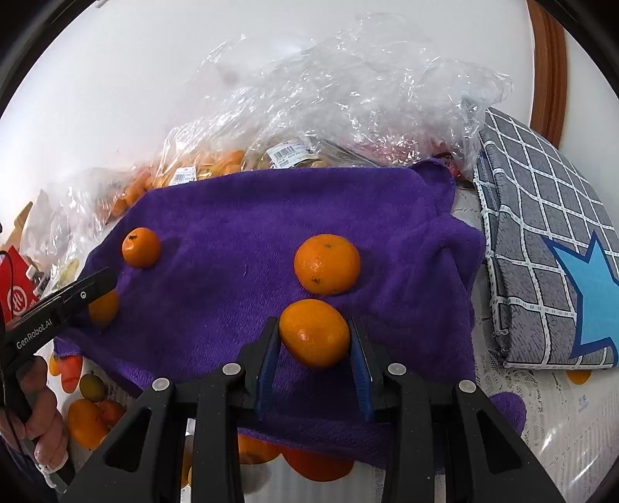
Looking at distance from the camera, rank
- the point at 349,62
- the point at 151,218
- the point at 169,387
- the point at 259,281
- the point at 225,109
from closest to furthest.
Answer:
the point at 169,387 → the point at 259,281 → the point at 349,62 → the point at 151,218 → the point at 225,109

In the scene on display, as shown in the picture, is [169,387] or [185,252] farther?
[185,252]

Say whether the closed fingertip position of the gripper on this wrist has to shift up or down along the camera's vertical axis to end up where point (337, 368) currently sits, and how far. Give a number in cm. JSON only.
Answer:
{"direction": "down", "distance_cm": 2.1}

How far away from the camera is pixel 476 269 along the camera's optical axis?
12.0 centimetres

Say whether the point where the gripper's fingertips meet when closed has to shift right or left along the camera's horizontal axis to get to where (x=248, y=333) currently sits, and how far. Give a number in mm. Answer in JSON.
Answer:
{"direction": "left", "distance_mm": 43}

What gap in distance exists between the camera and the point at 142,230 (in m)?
0.187

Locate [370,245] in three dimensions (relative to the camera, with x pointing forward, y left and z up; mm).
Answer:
(180, -44, 13)

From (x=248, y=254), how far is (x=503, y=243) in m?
0.205

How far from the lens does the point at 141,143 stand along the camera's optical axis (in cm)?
33.8

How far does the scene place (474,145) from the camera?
0.177 meters

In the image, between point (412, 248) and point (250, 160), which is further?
point (250, 160)

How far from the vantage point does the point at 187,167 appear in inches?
11.39

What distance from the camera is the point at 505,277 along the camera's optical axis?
0.123m

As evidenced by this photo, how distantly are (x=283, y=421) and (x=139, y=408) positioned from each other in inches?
2.17

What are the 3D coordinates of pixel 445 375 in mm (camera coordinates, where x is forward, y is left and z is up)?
(89, -60, -52)

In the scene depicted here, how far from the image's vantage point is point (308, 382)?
0.385 ft

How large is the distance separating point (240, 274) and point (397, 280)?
114mm

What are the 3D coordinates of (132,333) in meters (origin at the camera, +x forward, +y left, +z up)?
(0.148, 0.149, -0.058)

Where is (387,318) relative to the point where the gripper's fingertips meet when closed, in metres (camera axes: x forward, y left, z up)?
(0.008, -0.044, 0.003)

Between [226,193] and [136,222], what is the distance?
0.422ft

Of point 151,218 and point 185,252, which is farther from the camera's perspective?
point 151,218

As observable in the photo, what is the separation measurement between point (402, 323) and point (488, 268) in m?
0.079

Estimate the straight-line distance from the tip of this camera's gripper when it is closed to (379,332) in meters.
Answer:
0.037

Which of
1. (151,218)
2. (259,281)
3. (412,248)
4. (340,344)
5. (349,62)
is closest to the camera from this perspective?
(340,344)

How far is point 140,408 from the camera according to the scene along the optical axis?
49mm

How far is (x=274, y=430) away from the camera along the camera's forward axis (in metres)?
0.077

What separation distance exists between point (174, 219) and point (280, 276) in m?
0.169
